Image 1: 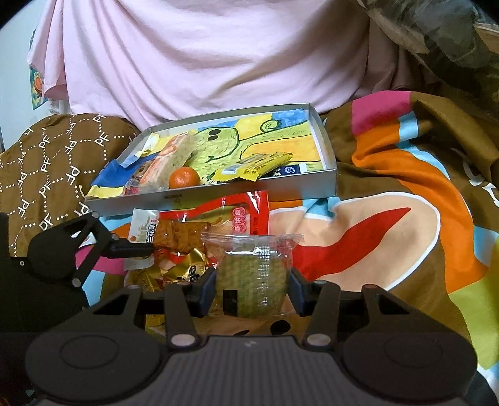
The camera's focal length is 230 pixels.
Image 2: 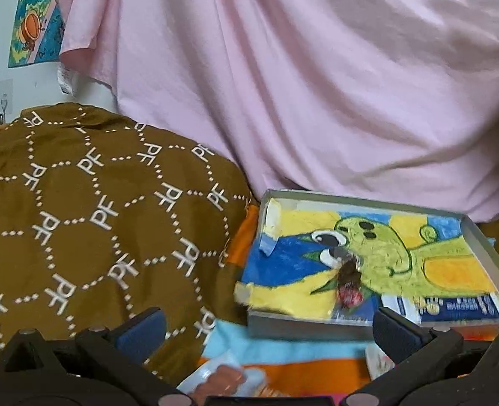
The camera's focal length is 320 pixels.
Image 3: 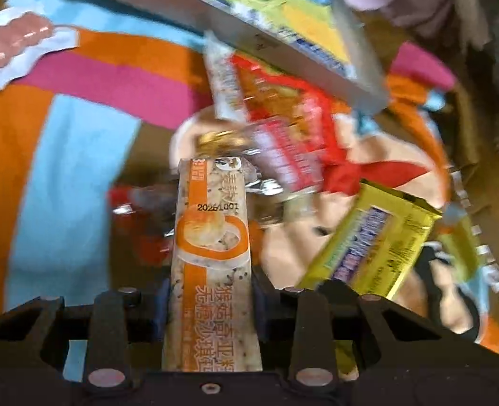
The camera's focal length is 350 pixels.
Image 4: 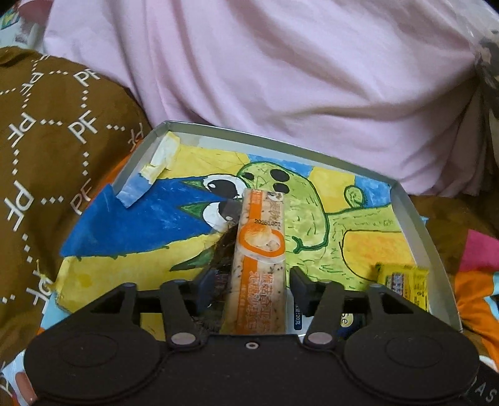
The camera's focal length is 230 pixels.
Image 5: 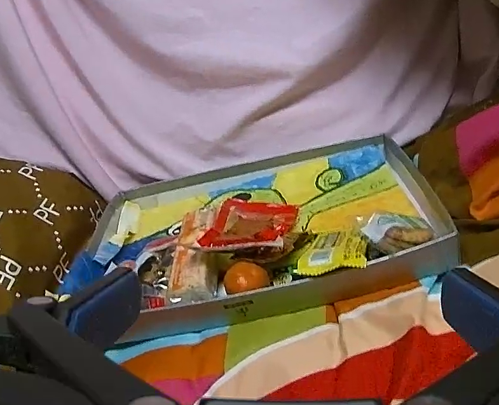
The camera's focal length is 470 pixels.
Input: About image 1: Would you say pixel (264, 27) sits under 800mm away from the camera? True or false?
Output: true
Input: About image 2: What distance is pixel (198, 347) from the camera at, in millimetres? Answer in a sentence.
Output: I'd estimate 299mm.
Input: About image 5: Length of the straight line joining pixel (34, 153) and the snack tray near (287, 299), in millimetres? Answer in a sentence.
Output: My estimate is 430mm.
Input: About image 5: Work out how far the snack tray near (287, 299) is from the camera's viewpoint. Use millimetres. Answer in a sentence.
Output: I'd estimate 365mm.
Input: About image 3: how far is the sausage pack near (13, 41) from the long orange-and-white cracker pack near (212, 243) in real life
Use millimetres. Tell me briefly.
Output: Around 180mm, point to point.
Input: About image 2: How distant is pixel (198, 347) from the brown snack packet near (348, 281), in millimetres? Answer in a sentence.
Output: I get 187mm.
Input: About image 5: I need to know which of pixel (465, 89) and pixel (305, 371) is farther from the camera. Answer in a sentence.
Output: Pixel (465, 89) is further.
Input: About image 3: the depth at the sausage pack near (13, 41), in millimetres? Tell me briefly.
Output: Close to 172mm.
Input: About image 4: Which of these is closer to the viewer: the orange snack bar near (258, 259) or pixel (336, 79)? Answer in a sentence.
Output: Pretty sure it's the orange snack bar near (258, 259).
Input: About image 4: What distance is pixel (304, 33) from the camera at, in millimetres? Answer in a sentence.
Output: It's roughly 224mm from the lens.
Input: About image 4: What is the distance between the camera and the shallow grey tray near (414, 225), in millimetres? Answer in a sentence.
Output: I'd say 262mm.
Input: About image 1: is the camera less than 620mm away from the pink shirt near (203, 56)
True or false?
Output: true
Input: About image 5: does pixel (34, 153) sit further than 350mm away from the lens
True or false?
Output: true
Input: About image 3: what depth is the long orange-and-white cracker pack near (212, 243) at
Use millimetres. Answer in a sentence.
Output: The camera is 146mm from the long orange-and-white cracker pack near (212, 243).
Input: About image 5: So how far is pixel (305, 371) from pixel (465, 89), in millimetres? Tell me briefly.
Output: Estimated: 422mm.
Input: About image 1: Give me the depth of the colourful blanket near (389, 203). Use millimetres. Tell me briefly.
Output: Approximately 171mm.
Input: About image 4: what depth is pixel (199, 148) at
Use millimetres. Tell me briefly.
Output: 288mm from the camera.
